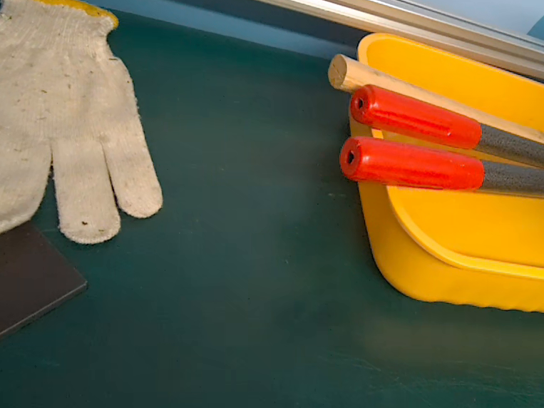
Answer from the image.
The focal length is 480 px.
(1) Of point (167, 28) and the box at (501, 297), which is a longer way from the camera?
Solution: point (167, 28)
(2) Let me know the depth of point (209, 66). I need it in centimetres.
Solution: 43.4
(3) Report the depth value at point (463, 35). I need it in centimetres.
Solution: 44.9
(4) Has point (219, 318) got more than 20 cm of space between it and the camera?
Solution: Yes
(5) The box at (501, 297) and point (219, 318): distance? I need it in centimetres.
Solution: 18.8
